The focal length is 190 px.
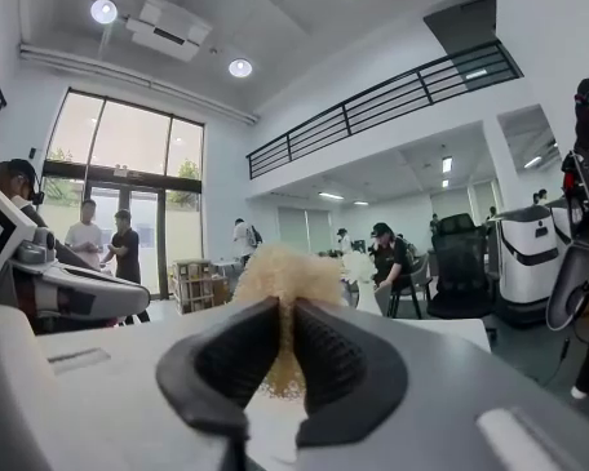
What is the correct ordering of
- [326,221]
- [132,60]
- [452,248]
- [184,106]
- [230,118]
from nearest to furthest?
[452,248], [132,60], [184,106], [230,118], [326,221]

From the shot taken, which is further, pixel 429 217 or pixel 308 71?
pixel 429 217

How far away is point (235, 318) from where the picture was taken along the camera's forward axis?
0.274ft

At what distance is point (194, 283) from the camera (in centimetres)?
311.9

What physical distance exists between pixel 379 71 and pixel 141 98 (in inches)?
208.58

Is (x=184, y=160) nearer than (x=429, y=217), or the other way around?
(x=184, y=160)

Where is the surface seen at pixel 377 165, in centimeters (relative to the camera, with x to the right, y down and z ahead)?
(173.7, -139.5, 368.1)

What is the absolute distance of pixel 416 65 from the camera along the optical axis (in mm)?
2354

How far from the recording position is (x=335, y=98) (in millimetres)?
3437

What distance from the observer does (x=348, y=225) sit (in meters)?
7.134

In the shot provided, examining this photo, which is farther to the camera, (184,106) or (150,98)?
(184,106)

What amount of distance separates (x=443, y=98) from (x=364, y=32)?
230.8 cm

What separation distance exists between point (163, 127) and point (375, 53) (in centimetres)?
520.4

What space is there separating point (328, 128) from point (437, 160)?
2415 millimetres

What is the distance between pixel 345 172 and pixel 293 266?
4306 millimetres

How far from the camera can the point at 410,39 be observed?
7.420ft

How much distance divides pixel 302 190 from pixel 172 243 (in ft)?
11.923

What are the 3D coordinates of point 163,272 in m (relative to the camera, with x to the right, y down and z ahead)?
(-2.866, 0.912, 3.854)

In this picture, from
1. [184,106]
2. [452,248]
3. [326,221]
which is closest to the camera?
[452,248]

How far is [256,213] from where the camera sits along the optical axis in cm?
535.9

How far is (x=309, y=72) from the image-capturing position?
3728mm

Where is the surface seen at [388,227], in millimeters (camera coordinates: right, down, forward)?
(1100, -69, 2187)

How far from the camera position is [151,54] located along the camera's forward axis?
2.720 metres
